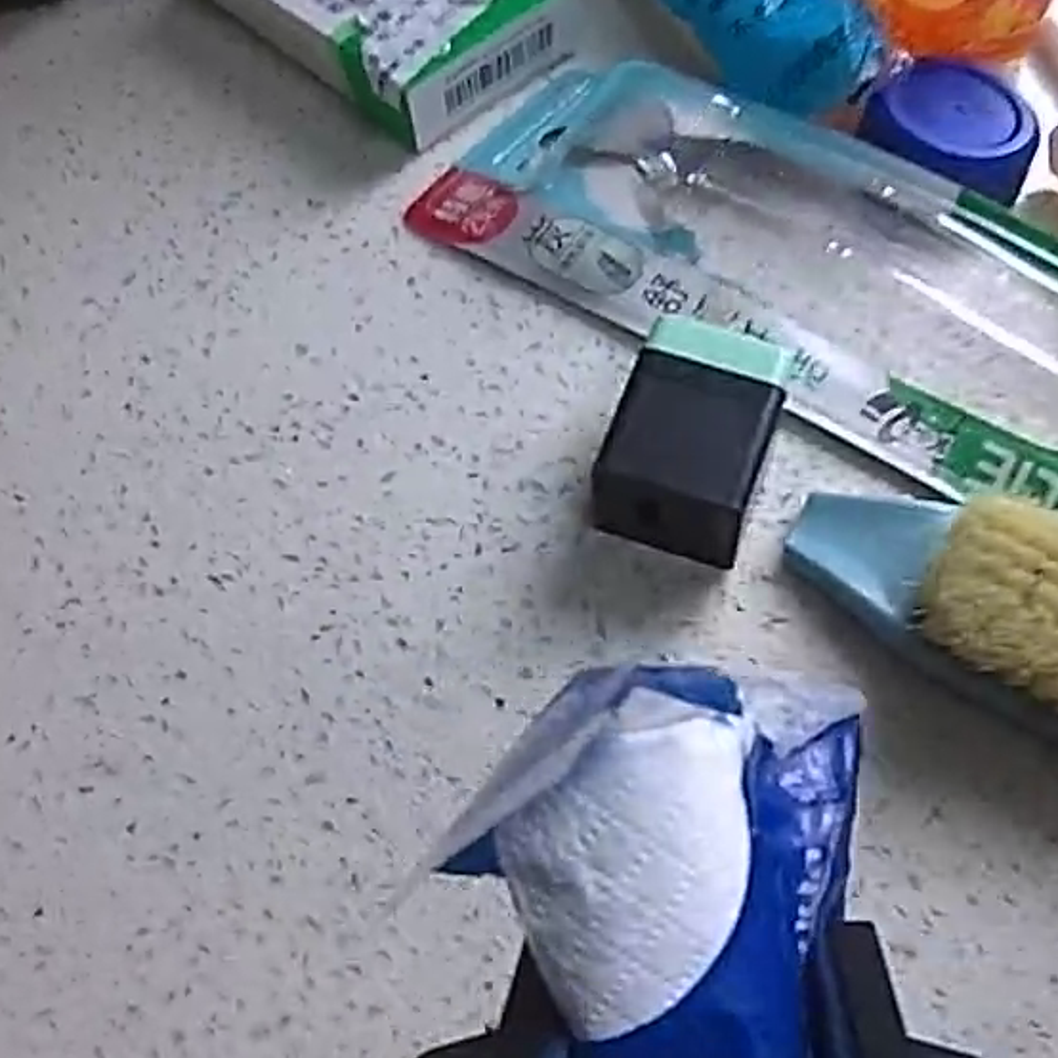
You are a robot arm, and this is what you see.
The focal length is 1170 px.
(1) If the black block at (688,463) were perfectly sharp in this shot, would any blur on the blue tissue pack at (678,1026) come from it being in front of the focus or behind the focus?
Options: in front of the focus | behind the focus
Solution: in front of the focus
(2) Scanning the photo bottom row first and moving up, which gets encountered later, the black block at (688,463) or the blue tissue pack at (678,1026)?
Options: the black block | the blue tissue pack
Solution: the black block
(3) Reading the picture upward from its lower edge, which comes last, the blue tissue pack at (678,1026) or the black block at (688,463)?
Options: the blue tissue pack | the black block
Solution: the black block
